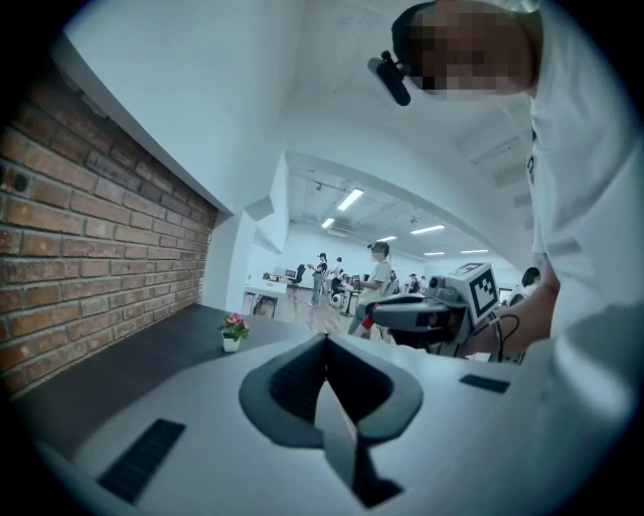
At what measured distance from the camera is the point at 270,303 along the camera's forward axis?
344.4cm

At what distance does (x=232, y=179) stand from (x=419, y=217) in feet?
13.070

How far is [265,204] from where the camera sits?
1.122m

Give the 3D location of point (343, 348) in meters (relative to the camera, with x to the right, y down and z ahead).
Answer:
(0.012, 0.054, 0.083)

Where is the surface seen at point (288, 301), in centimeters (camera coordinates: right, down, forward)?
(-95.8, 120.4, 405.7)

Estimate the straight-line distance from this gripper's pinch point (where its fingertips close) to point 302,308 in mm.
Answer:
3880

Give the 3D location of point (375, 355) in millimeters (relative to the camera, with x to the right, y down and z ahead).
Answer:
(29, 53, 72)

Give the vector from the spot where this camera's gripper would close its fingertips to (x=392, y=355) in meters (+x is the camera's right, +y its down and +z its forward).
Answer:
(0.028, -0.003, -0.043)

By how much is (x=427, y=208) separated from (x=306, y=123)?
1.662 m

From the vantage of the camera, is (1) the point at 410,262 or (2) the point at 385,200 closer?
(2) the point at 385,200

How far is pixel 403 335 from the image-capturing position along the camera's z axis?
0.721ft

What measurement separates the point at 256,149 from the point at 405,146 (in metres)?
1.628

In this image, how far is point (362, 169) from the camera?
4.283 feet

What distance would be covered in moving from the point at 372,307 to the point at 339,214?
4.276 m

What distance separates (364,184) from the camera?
4.945ft

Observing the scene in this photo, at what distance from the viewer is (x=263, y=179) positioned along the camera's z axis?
101.8 cm

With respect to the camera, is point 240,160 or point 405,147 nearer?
point 240,160

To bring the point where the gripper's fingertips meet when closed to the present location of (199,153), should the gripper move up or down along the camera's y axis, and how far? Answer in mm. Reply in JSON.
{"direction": "up", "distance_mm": 479}

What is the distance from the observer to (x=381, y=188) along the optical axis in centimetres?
150.3

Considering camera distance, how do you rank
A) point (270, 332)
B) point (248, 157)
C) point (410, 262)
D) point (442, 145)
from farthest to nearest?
point (410, 262)
point (442, 145)
point (248, 157)
point (270, 332)

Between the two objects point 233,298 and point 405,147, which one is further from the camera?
point 405,147

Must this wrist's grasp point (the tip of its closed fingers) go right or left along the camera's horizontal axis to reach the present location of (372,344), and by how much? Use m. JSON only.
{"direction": "right", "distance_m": 0.023}

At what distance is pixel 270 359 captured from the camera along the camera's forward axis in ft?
0.223

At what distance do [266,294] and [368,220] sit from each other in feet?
11.395

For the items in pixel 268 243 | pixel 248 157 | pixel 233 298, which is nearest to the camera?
pixel 248 157

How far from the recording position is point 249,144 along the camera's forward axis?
85.2 centimetres

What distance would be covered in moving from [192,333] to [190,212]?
61.8 cm
